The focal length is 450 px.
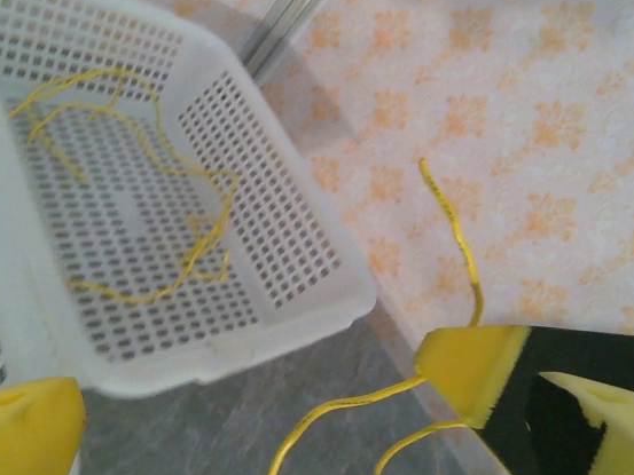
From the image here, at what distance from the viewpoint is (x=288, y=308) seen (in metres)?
0.417

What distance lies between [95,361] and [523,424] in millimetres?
171

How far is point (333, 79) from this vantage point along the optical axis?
1.973 feet

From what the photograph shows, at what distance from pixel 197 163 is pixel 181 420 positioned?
0.875ft

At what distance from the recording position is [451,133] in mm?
528

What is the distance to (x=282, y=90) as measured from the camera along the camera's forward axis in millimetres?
647

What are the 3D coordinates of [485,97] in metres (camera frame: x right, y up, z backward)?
(0.186, 0.155, -0.502)

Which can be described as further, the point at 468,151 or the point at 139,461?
the point at 468,151

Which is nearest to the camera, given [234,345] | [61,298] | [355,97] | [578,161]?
[61,298]

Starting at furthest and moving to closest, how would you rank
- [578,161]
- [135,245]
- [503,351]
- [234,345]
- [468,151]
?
[468,151] > [578,161] > [135,245] > [234,345] > [503,351]

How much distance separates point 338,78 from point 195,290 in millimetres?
356

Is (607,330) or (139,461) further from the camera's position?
(607,330)

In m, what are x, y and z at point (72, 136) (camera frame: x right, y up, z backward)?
(-0.220, 0.091, -0.393)

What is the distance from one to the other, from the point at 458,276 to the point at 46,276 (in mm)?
453

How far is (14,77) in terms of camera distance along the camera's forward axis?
0.373 metres

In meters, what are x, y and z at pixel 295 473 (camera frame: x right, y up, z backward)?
(-0.017, -0.187, -0.357)

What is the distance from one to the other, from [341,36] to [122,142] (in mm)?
319

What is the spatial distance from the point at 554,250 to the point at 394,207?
0.609ft

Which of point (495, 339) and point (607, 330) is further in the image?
point (607, 330)

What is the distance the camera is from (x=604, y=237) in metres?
0.461

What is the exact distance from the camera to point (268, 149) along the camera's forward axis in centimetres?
44.7

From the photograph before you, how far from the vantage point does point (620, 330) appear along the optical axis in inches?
18.29

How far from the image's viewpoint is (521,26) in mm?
474
